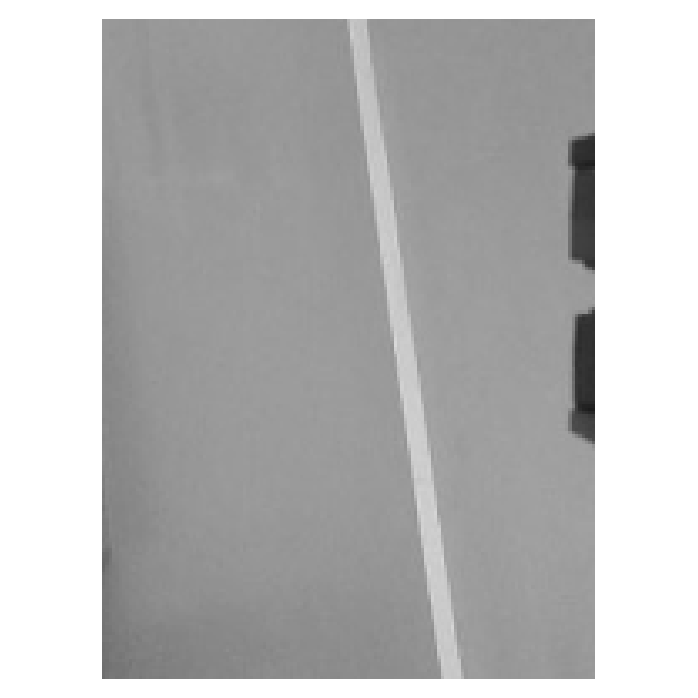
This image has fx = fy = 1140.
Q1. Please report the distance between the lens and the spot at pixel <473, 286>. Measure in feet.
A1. The camera is 5.2 feet from the spot at pixel <473, 286>.

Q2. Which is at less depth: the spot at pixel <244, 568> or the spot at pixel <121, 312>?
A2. the spot at pixel <244, 568>

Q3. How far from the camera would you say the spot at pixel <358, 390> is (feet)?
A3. Roughly 6.1 feet.

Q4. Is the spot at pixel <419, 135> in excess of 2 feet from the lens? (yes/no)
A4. yes

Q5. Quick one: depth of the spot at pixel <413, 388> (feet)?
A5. 5.6 feet, roughly.

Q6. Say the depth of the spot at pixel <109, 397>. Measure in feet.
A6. Around 9.3 feet.

